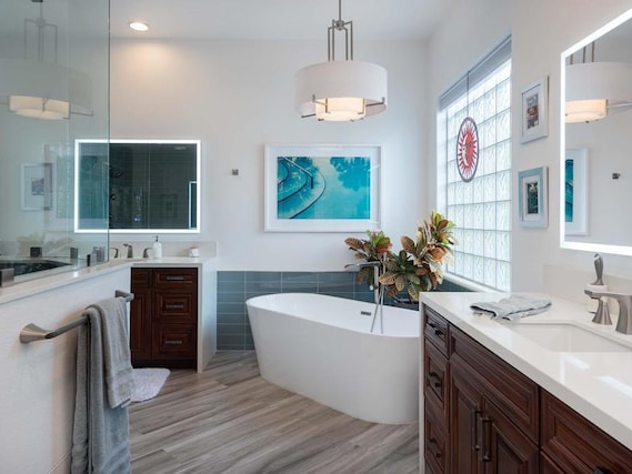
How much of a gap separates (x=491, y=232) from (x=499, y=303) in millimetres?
1499

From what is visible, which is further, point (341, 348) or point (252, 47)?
point (252, 47)

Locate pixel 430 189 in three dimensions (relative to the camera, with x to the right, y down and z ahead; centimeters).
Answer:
(114, -47, 396)

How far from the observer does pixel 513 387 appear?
110cm

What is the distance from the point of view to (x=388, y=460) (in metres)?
2.18

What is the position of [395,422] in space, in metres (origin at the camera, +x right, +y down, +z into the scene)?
(0.51, 1.19, 2.56)

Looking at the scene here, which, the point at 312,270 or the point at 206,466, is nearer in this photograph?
the point at 206,466

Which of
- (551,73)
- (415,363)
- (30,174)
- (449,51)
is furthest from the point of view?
(449,51)

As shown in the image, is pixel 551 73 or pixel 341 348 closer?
pixel 551 73

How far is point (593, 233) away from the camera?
167 centimetres

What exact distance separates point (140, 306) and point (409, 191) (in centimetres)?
275

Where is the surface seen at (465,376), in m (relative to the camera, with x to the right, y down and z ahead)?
(0.54, 0.51, 1.44)

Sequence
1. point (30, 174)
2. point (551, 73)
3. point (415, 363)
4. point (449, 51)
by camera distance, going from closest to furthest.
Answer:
point (30, 174)
point (551, 73)
point (415, 363)
point (449, 51)

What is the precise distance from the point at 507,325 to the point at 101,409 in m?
1.51

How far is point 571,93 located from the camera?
181cm

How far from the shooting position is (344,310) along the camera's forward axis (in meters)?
3.77

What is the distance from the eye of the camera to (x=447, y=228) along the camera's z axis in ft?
10.3

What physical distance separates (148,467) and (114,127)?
10.5ft

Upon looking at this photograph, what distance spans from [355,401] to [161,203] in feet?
8.79

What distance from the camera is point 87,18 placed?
5.95ft

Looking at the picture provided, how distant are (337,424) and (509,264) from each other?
1539 mm

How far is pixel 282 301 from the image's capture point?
3809mm

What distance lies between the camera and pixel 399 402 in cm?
256
